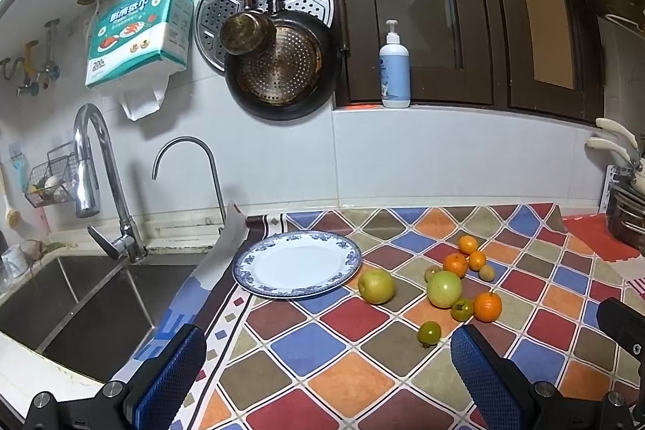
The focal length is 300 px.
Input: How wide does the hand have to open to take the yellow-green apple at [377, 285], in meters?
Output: 0.051 m
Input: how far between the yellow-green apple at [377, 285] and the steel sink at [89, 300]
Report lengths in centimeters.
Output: 58.2 cm
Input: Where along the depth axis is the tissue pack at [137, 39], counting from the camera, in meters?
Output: 0.376 m
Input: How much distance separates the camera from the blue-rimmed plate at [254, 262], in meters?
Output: 0.517 m
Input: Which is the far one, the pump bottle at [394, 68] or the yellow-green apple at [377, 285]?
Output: the pump bottle
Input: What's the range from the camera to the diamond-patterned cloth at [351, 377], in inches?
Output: 11.5 in
